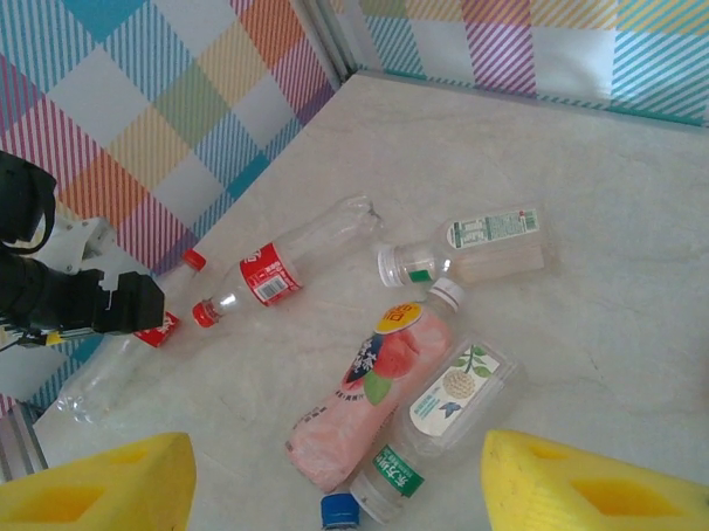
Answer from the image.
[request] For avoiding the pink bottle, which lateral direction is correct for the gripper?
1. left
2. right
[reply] 1
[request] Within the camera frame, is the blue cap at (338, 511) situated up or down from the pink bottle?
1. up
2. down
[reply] 2
